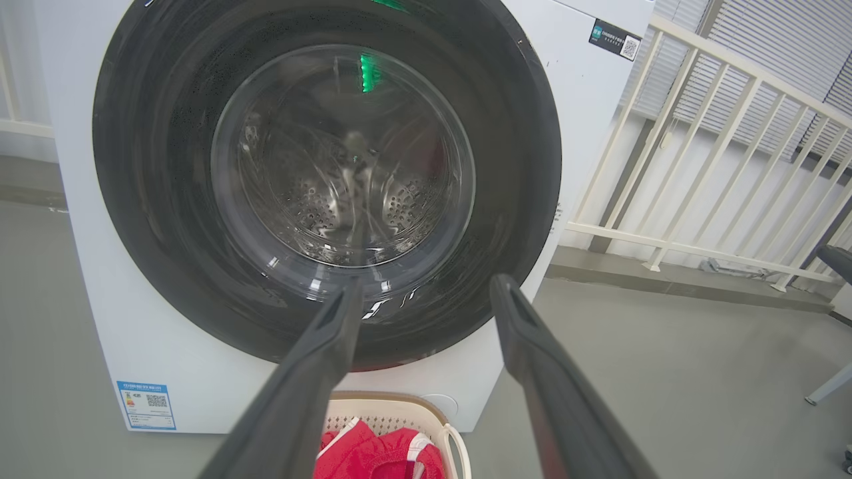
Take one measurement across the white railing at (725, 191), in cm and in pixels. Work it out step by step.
Physical size ≈ 81.9 cm
Endpoints: (699, 256), (773, 75)
Size in the image = √((773 - 699)² + (256 - 75)²) = 196 px
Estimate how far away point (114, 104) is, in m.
0.272
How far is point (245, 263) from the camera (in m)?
0.405
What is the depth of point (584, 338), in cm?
111.5
